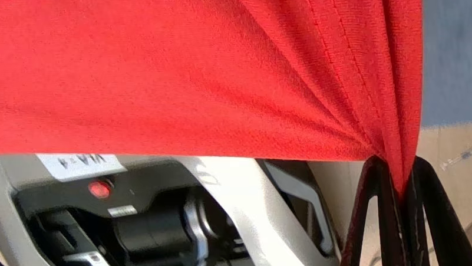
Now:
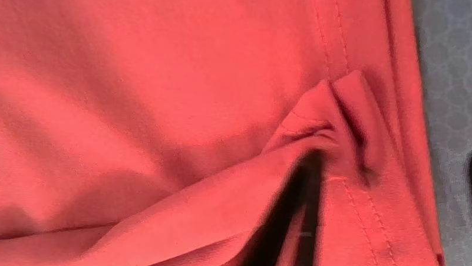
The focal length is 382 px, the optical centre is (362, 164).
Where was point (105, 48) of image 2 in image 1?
out of view
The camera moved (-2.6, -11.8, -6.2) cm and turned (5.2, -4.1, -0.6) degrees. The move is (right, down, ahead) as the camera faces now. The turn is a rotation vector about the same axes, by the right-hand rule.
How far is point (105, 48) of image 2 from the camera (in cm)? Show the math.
Same point in image 1: out of view, so can't triangulate
Depth by eye ≈ 10.9 cm
